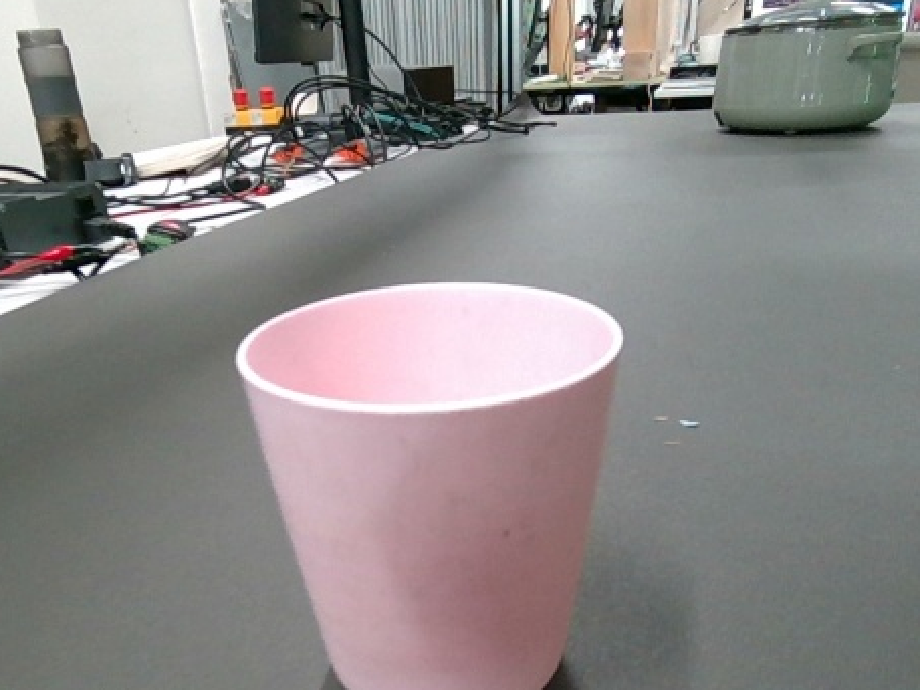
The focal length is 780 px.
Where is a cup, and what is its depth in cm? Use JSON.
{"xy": [430, 416], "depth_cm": 12.4}
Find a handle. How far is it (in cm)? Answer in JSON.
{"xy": [864, 41], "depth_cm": 103.0}
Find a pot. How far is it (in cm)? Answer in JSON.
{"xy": [806, 67], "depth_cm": 106.1}
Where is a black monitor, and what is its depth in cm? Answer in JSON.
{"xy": [309, 41], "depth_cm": 133.9}
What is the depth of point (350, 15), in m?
1.346
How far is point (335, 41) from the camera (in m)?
1.464
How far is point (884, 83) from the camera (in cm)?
107.4
